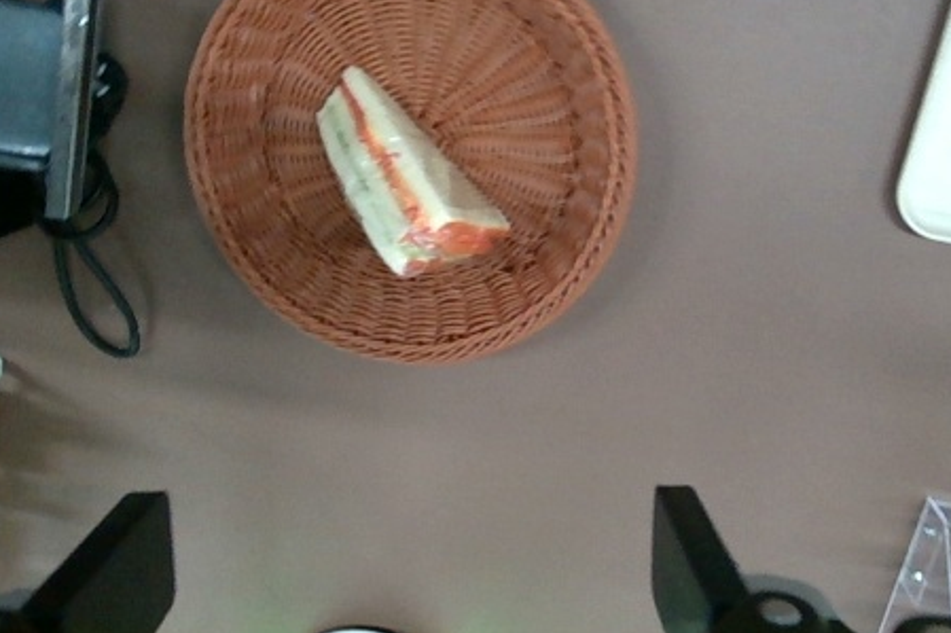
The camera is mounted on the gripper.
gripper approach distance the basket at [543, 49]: 40 cm
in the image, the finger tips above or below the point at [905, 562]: Above
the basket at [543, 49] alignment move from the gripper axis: Right by 3 cm / up by 10 cm
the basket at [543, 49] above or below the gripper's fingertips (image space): Above
